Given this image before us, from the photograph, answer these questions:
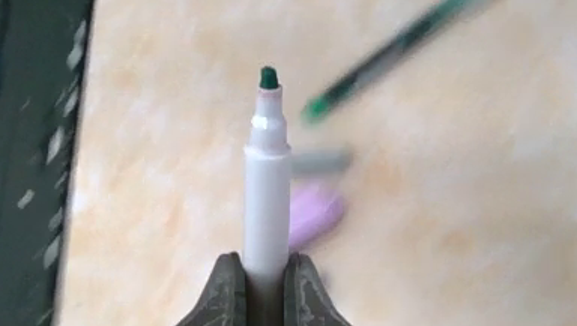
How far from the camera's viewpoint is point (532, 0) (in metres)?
0.339

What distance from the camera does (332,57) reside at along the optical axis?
358 mm

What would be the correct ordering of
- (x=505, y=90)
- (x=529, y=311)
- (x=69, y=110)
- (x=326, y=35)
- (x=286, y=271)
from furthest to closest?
(x=69, y=110), (x=326, y=35), (x=505, y=90), (x=529, y=311), (x=286, y=271)

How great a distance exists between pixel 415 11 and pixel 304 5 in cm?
6.4

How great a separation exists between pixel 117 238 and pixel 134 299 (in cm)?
3.7

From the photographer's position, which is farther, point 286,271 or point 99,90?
point 99,90

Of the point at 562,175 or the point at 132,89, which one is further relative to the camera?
the point at 132,89

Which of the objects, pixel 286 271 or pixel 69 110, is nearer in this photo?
pixel 286 271

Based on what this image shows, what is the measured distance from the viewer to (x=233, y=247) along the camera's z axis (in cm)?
33.1

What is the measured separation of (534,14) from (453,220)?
0.118 metres

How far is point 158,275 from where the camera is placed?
1.105 feet

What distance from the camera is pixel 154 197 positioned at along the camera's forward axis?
1.167 feet

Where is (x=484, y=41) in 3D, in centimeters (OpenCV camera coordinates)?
(10.1, -6.3, 33.7)

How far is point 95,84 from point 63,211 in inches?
3.17

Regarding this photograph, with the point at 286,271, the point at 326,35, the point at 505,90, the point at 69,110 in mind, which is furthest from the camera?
the point at 69,110

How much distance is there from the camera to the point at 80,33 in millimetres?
415

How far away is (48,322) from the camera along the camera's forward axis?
1.123ft

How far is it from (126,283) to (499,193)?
0.636 feet

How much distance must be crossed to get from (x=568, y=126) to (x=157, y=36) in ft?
0.785

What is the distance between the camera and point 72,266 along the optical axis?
1.158 ft

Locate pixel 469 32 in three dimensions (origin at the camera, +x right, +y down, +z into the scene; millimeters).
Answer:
(95, -68, 342)

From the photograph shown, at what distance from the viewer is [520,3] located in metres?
0.340

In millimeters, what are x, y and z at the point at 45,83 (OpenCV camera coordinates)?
(-151, -50, 406)
